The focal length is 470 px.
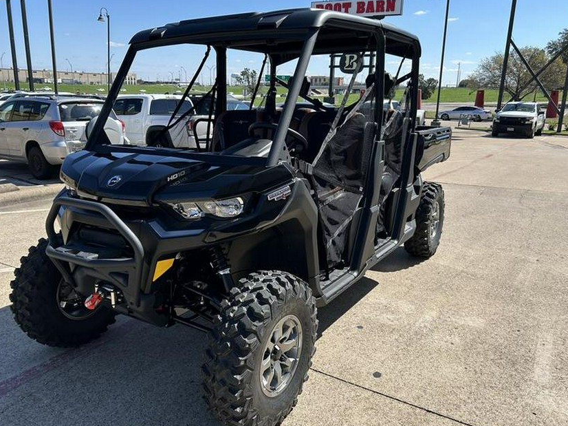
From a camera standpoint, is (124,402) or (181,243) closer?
(181,243)

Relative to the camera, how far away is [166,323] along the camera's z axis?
262 cm

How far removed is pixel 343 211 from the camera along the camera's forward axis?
3.48 m

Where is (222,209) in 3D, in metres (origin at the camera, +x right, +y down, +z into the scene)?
(-0.31, -0.02, 2.40)

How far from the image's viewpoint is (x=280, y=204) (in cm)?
254

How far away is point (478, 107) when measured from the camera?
3967 cm

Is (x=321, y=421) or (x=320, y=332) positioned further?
(x=320, y=332)

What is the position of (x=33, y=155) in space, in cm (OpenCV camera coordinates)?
(-509, -116, 957)

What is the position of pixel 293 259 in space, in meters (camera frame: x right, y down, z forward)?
(0.06, 0.29, 2.92)

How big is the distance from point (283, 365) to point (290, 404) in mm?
207

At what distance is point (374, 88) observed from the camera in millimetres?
3560

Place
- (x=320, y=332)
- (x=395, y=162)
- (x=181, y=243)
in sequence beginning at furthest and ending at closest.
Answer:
(x=395, y=162) > (x=320, y=332) > (x=181, y=243)

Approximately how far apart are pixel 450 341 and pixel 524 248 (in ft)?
9.17

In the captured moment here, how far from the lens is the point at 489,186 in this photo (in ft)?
32.6

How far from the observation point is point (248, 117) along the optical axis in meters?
3.97

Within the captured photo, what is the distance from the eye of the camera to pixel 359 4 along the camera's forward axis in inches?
947

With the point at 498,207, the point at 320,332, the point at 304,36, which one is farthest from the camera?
the point at 498,207

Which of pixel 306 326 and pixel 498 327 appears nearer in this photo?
pixel 306 326

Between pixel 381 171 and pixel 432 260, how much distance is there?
2.12 metres

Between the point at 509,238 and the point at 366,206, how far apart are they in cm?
352

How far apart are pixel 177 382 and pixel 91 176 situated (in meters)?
1.39

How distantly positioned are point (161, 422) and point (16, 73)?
31484 millimetres

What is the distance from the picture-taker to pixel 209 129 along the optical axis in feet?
13.3
